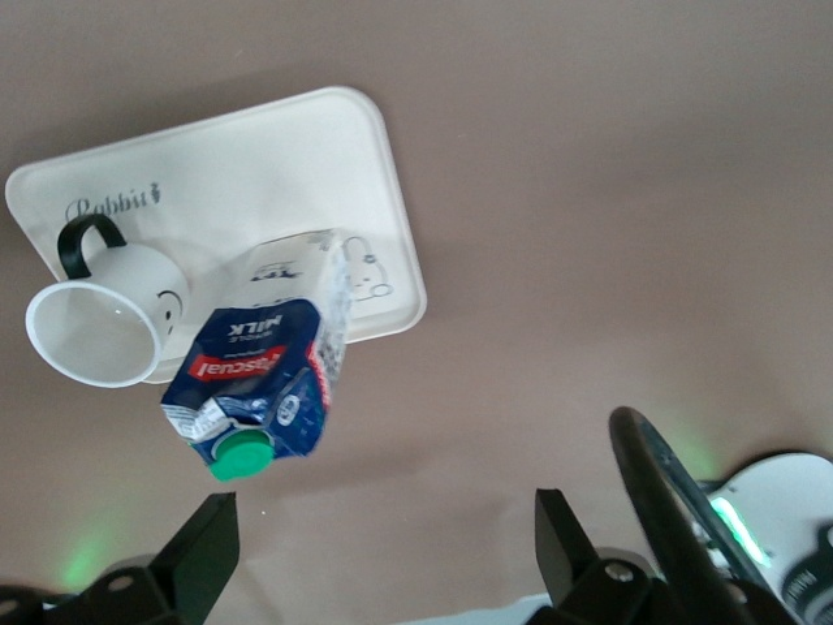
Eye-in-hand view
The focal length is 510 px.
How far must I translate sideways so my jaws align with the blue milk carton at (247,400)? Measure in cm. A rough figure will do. 7 centimeters left or so.
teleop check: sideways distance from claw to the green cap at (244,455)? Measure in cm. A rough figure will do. From here, 7 centimeters left.
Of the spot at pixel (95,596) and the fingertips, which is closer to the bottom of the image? The spot at pixel (95,596) is nearer the bottom of the image than the fingertips.
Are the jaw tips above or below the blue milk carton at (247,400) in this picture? In the picture, the jaw tips are below the blue milk carton at (247,400).
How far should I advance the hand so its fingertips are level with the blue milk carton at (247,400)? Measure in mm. 76 millimeters or so.
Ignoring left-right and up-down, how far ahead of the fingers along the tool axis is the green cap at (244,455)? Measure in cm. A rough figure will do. That'd be 7 centimeters.
